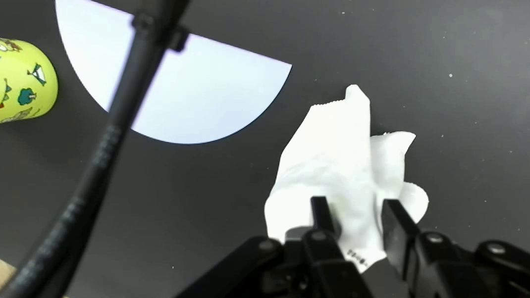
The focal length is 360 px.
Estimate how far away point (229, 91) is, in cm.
38.9
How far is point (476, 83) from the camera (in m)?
0.36
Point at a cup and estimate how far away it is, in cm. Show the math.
Pixel: (15, 79)
Opposite edges: (15, 39), (15, 120)
Apparent size = 120 - 39 = 81 px
Real size: about 8.4 cm
Depth = focal length * real size / apparent size = 360 * 8.4 / 81 = 37.3 cm
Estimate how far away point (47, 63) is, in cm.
40.2
